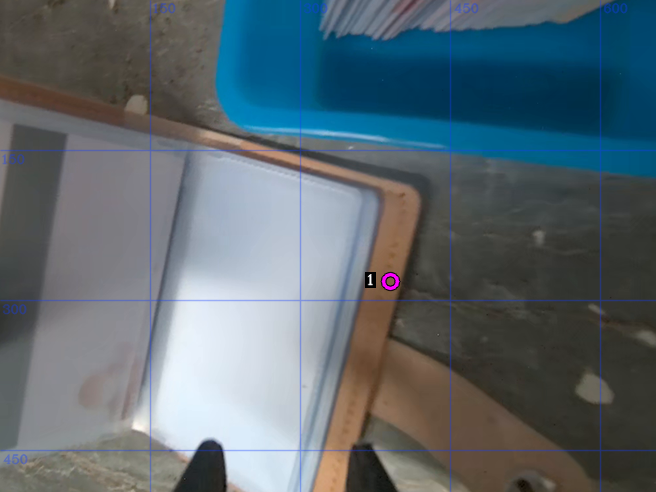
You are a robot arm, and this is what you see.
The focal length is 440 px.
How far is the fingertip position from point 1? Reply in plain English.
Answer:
Around 0.053 m, I'd say.
